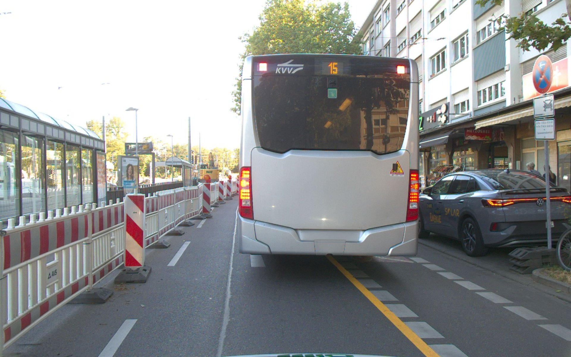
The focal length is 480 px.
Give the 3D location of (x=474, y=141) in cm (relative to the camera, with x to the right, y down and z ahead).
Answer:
(904, -158, 2358)

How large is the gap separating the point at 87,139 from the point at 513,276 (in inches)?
485

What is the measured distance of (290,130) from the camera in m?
6.42

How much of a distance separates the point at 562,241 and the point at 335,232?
15.8ft

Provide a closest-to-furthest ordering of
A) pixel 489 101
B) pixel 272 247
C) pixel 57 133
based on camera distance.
pixel 272 247, pixel 57 133, pixel 489 101

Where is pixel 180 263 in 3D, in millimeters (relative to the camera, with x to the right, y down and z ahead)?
(-1888, 1433, 8257)

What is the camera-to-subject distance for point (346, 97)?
21.4ft

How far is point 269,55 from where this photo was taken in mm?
6509

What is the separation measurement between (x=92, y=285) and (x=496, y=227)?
6.47 meters

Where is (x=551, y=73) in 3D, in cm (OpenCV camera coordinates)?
(412, -154, 757)

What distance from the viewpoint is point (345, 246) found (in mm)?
6477

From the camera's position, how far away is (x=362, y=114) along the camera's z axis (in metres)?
6.48

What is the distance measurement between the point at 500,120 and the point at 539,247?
31.7 feet

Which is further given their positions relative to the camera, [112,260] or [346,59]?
[112,260]

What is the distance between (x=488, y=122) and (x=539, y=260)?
10996 mm

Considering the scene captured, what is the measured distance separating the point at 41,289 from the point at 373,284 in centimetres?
430

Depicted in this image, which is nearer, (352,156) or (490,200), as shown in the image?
(352,156)

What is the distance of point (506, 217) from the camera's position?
27.9 feet

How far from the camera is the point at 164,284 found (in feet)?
22.2

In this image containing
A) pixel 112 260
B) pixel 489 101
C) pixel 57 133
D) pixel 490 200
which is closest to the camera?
pixel 112 260

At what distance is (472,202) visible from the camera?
926 centimetres

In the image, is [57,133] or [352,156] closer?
[352,156]

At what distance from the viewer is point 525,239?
8.45 m
